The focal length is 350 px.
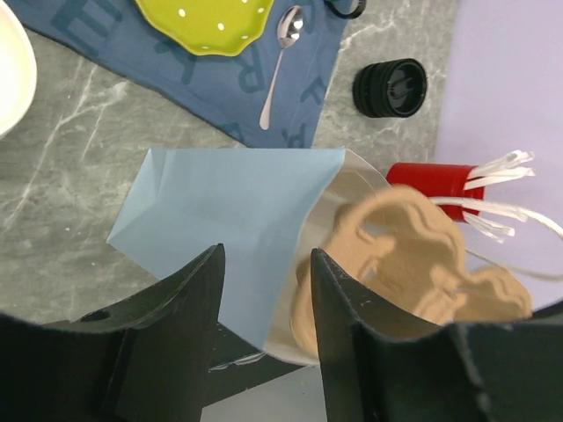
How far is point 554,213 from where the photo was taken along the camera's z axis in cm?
68.1

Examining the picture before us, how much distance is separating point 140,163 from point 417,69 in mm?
443

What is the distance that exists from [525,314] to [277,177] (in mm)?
222

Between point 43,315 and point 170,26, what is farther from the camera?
point 170,26

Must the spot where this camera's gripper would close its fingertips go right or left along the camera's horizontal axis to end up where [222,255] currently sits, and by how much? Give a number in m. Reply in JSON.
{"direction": "left", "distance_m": 0.018}

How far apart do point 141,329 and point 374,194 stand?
138 millimetres

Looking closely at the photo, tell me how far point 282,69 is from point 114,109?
234 millimetres

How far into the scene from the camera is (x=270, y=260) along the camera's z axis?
0.569ft

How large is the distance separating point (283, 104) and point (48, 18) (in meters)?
0.281

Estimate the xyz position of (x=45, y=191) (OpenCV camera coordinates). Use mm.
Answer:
(-220, -21, 319)

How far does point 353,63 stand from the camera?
57.8 centimetres

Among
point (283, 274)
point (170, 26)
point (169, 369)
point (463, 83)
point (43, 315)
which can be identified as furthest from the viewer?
point (463, 83)

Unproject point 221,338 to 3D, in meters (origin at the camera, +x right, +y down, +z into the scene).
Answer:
(-0.082, 0.174, 0.475)

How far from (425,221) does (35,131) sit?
332mm

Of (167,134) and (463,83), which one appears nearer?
(167,134)

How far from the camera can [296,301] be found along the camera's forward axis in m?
0.166

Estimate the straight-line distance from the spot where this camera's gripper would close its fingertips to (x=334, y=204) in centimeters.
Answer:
5.0

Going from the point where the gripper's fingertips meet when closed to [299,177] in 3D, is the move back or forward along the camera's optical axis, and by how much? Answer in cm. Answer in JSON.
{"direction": "forward", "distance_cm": 3.4}

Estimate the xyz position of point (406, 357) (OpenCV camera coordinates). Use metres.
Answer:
(0.016, 0.019, 0.044)

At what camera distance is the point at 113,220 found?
1.190 ft

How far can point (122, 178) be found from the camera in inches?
14.28

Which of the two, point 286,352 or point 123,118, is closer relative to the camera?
point 286,352

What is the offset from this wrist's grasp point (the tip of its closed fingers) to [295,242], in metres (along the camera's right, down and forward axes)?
(0.013, -0.004, 0.020)

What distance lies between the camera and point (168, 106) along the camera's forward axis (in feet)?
1.256

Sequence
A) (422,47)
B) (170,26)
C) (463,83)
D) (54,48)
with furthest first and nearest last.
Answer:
(463,83), (422,47), (170,26), (54,48)

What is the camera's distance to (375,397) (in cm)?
5.8

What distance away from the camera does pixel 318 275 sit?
0.380 ft
